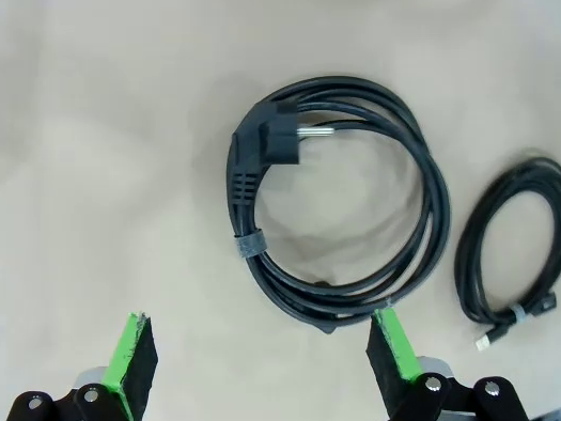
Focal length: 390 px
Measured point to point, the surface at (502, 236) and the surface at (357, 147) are 16.1 centimetres apart.
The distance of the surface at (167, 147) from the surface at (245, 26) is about 9.1 centimetres.
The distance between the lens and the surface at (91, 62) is 21.1 centimetres.
